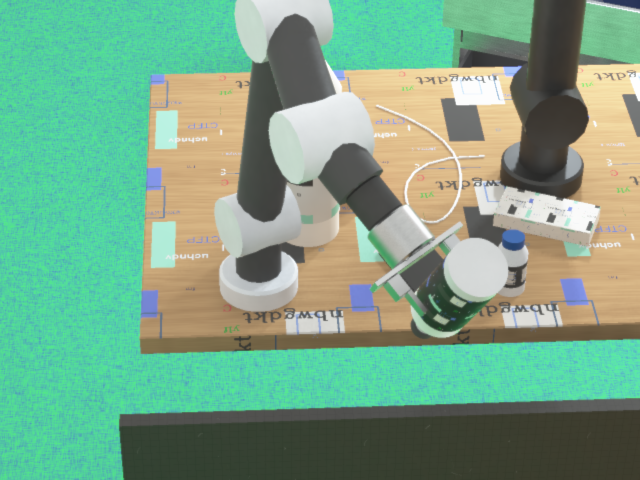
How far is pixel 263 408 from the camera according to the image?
132.55 inches

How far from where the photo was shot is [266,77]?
2.01 meters

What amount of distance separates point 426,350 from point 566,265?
3.865ft

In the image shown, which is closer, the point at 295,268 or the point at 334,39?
the point at 295,268

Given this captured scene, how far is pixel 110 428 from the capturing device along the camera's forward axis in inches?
130.62

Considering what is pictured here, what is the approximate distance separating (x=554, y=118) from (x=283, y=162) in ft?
2.15

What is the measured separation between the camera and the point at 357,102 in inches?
72.47

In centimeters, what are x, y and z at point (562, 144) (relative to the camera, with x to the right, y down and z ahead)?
(34.3, -13.5, 242.0)

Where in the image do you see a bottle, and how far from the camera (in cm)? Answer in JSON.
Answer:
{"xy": [514, 262], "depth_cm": 226.2}

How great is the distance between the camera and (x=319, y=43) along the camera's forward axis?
6.357ft

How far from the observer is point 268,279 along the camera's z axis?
7.420 ft

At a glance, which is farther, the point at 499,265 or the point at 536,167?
the point at 536,167

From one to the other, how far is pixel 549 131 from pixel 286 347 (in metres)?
0.49

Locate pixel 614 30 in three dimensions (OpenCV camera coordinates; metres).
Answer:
(0.609, -0.433, 3.531)

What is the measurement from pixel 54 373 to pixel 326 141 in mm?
1756

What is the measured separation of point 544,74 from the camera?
236.8 centimetres

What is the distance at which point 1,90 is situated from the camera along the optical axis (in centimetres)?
428.0
